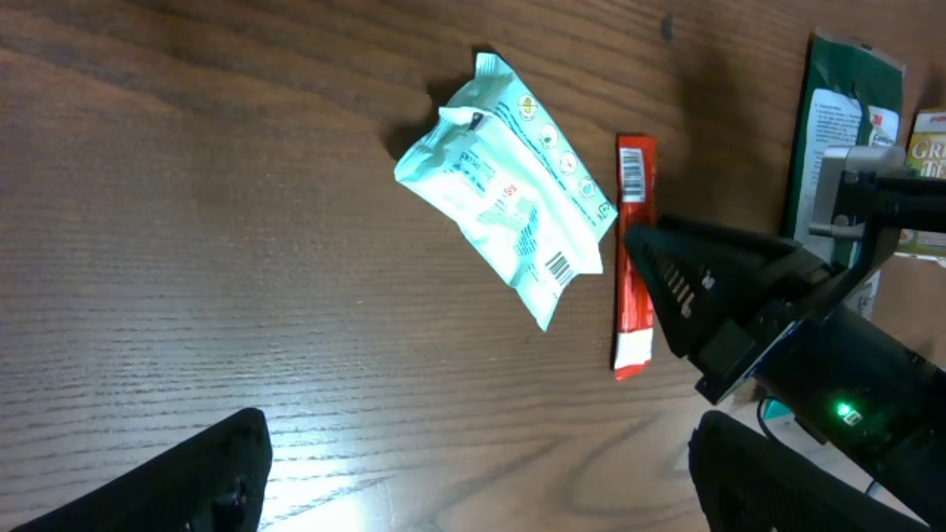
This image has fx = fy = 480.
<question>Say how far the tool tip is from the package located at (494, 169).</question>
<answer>About 15.6 centimeters.</answer>
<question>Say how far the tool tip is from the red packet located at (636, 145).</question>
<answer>About 25.1 centimeters.</answer>
